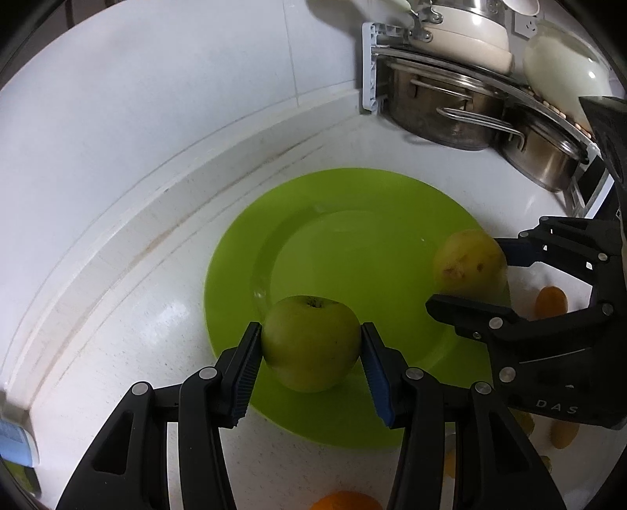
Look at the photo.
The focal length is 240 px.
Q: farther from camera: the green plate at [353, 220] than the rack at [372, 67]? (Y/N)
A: N
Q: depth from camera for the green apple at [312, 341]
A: It's 9.2 cm away.
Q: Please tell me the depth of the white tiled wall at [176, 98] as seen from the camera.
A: Maybe 15.6 cm.
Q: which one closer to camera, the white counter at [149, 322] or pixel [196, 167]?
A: Going with the white counter at [149, 322].
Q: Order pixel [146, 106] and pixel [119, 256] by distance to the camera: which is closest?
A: Pixel [146, 106].
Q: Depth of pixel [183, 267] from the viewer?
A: That's 19.3 cm.
